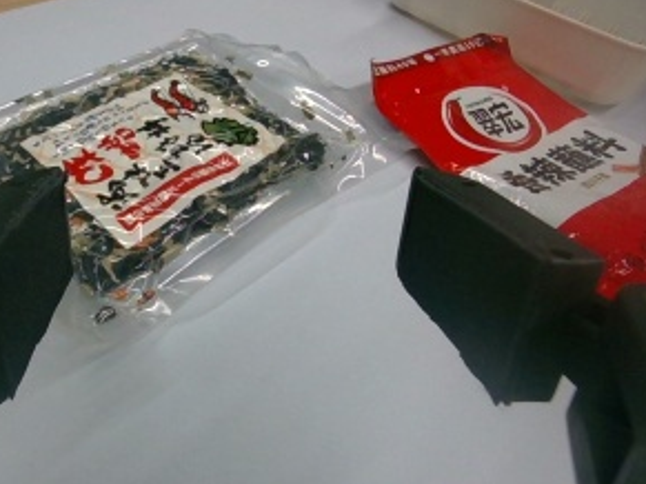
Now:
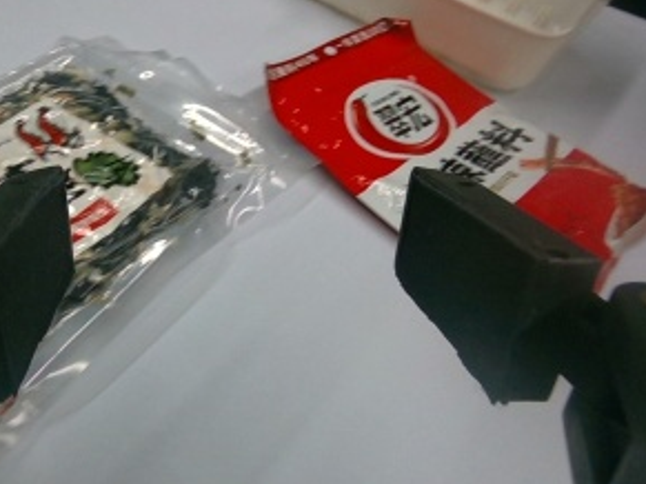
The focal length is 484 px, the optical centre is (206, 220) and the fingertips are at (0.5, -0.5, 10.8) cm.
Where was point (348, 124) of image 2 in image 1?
[443, 119]
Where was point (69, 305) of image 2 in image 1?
[198, 231]
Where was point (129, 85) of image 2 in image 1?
[247, 70]
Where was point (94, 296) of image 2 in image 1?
[218, 226]
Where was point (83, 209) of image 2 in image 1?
[210, 159]
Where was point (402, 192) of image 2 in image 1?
[492, 179]
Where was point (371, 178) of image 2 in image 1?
[464, 166]
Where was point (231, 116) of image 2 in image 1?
[338, 102]
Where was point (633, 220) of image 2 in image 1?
out of view
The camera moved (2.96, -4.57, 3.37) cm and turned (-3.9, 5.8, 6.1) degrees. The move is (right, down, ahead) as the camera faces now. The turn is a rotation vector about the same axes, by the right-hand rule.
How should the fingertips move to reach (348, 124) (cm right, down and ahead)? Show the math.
Match in image 1: (443, 119)
Lens distortion: small
Without the rotation = (443, 119) rotated by (3.9, -5.8, -6.1) degrees = (375, 67)
Parallax in y = 67 - 124 = -57 px
Pixels from centre = 67 - 220 = -153 px
Depth = (focal length * move down - pixels from centre * move ahead) / parallax = (484 * (-4.57) - (-153) * 3.37) / (-57) = (-2211.88 - (-515.61)) / (-57) = -1696.27 / (-57) = 29.8 cm
Right of the camera = (x - centre x) * depth / focal length = (348 - 206) * 29.8 / 484 = 8.7 cm
Down from the camera = (y - centre y) * depth / focal length = (124 - 220) * 29.8 / 484 = -5.9 cm
Offset = (right, down, depth) - fingertips = (8.7, -5.9, 29.8) - (0.5, -0.5, 10.8) = (8.2, -5.4, 19.0) cm
Between the fingers? no
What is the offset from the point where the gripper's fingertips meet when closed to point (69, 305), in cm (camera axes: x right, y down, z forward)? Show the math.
Match in image 1: (198, 231)
Lens distortion: small
Without the rotation = (198, 231) rotated by (3.9, -5.8, -6.1) degrees = (148, 201)
Parallax in y = 201 - 305 = -104 px
Pixels from centre = 201 - 220 = -19 px
Depth = (focal length * move down - pixels from centre * move ahead) / parallax = (484 * (-4.57) - (-19) * 3.37) / (-104) = (-2211.88 - (-64.03)) / (-104) = -2147.85 / (-104) = 20.7 cm
Right of the camera = (x - centre x) * depth / focal length = (69 - 206) * 20.7 / 484 = -5.9 cm
Down from the camera = (y - centre y) * depth / focal length = (305 - 220) * 20.7 / 484 = 3.6 cm
Offset = (right, down, depth) - fingertips = (-5.9, 3.6, 20.7) - (0.5, -0.5, 10.8) = (-6.4, 4.1, 9.9) cm
Between the fingers? no
